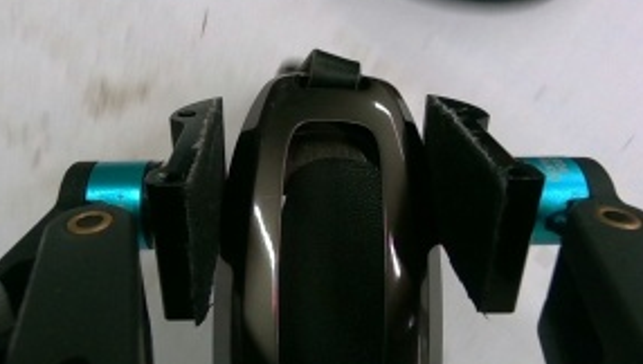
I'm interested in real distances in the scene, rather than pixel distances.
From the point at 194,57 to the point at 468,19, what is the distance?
0.120m

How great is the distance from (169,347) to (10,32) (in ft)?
0.423

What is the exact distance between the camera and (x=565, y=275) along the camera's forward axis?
3.05 inches

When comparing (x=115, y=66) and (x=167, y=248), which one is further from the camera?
(x=115, y=66)

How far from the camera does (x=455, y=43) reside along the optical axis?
8.20 inches

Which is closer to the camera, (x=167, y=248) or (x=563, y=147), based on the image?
(x=167, y=248)

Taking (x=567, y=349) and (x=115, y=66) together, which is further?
(x=115, y=66)

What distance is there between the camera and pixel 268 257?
3.71 inches

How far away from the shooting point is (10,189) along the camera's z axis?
0.145m

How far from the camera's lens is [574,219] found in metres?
0.076

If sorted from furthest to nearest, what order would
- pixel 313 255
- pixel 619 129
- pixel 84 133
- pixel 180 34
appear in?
pixel 619 129 > pixel 180 34 > pixel 84 133 > pixel 313 255

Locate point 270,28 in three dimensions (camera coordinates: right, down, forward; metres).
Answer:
(-0.021, -0.062, 0.193)

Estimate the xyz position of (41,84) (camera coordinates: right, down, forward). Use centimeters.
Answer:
(-9.8, -3.4, 16.3)

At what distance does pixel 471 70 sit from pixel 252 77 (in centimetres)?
9.0

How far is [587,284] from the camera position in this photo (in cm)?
6.9

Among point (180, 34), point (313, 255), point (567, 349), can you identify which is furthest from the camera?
point (180, 34)

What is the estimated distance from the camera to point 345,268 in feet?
0.313

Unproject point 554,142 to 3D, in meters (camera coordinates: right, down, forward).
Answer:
(0.089, -0.015, 0.195)

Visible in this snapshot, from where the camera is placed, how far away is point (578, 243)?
0.073m

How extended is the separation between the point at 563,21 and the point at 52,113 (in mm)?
218

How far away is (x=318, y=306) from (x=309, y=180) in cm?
2.5

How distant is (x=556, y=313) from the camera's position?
0.079m
